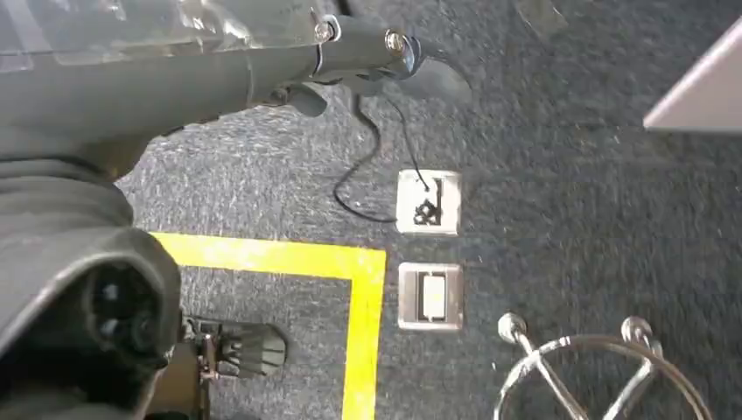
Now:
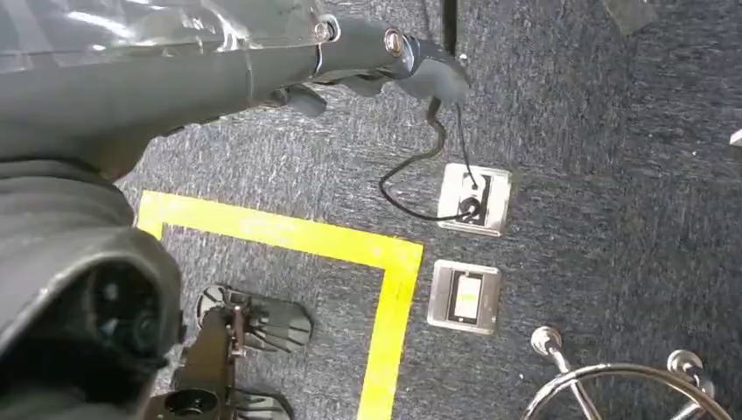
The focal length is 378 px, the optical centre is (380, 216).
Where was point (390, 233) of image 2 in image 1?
[353, 243]
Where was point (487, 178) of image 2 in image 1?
[438, 180]
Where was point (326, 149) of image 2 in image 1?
[283, 169]
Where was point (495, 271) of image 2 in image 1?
[457, 268]
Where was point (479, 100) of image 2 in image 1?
[423, 109]
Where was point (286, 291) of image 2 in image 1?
[257, 314]
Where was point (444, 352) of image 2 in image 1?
[418, 353]
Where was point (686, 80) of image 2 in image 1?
[600, 75]
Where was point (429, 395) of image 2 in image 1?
[408, 397]
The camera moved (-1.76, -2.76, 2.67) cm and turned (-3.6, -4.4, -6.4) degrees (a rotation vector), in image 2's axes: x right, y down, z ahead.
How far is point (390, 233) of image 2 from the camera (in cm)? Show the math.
In image 1: (353, 243)
Lens distortion: small
Corrected for the turn = (353, 243) rotated by (3.6, 4.4, 6.4) degrees = (381, 218)
Parallax in y = 218 - 233 = -15 px
Pixels from centre = 218 - 216 = 2 px
Depth = (focal length × move down - pixels from centre × move ahead) / parallax = (378 × (-2.76) - 2 × 2.67) / (-15) = (-1043.28 - 5.34) / (-15) = -1048.62 / (-15) = 69.9 cm
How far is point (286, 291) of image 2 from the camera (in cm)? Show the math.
In image 1: (257, 314)
Lens distortion: small
Corrected for the turn = (257, 314) rotated by (3.6, 4.4, 6.4) degrees = (281, 275)
Parallax in y = 275 - 291 = -16 px
Pixels from centre = 275 - 216 = 59 px
Depth = (focal length × move down - pixels from centre × move ahead) / parallax = (378 × (-2.76) - 59 × 2.67) / (-16) = (-1043.28 - 157.53) / (-16) = -1200.81 / (-16) = 75.1 cm
